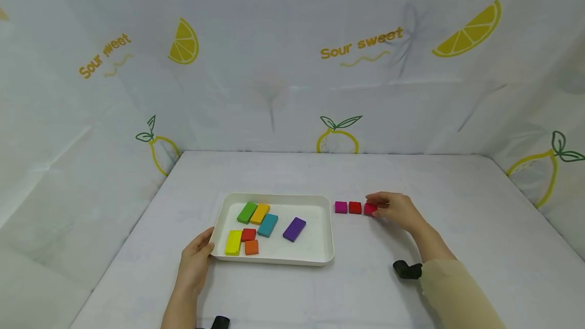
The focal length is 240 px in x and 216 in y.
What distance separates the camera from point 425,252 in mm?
458

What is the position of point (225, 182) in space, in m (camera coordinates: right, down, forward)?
(-0.198, 0.060, 0.697)

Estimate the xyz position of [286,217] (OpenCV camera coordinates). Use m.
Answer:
(-0.016, 0.145, 0.597)

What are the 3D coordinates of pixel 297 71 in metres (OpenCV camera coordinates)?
(0.012, -0.252, 0.577)

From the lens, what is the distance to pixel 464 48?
525 mm

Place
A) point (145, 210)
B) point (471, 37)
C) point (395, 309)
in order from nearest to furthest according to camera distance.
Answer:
point (395, 309) < point (471, 37) < point (145, 210)

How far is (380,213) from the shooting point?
56.4 centimetres

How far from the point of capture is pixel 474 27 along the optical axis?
0.495 metres

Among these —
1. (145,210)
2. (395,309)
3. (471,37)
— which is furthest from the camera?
(145,210)

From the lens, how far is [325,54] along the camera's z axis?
0.528 metres

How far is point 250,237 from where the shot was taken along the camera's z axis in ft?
1.808

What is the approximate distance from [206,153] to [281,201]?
0.341 metres

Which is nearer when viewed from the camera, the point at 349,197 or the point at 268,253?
the point at 268,253

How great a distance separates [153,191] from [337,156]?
56.3cm

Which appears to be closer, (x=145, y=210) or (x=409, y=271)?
(x=409, y=271)

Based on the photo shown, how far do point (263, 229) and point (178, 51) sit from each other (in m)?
0.508

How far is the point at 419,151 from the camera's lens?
760 mm

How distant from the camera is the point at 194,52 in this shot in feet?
1.773

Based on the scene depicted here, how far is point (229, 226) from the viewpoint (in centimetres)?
57.2

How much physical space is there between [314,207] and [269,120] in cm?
30.1

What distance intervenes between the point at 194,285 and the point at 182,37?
56.4 centimetres

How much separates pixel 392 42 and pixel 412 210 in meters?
0.390
